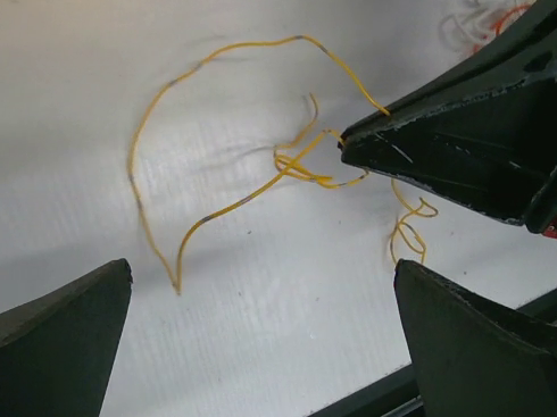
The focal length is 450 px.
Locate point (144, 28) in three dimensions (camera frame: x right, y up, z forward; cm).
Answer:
(-6.1, 8.1, 20.1)

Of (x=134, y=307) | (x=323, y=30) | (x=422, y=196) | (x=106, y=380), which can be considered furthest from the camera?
(x=422, y=196)

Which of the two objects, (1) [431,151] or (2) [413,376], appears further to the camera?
(2) [413,376]

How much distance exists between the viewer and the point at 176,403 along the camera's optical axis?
21.6cm

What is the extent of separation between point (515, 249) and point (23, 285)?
0.302 meters

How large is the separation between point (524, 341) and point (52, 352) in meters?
0.095

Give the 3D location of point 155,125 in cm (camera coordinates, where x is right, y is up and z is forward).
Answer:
(-5.7, 3.8, 20.5)

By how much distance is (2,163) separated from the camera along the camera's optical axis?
180mm

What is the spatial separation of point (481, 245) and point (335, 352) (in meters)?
0.125

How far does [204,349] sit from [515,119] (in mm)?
172

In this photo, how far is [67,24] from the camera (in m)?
0.188

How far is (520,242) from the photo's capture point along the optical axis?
314 millimetres

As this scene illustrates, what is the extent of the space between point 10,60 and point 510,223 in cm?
21.8

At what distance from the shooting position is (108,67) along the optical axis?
0.195 meters

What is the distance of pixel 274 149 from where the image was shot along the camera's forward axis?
0.231 metres

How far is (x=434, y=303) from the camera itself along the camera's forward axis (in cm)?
11.6

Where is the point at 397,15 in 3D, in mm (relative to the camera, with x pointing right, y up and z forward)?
(69, 112, 261)

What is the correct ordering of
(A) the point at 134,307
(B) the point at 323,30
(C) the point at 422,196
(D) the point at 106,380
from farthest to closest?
(C) the point at 422,196
(B) the point at 323,30
(A) the point at 134,307
(D) the point at 106,380

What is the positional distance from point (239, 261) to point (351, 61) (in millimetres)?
126

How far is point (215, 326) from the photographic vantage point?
222mm

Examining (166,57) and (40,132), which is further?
(166,57)

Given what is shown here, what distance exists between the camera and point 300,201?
239 mm

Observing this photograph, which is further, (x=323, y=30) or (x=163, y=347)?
(x=323, y=30)
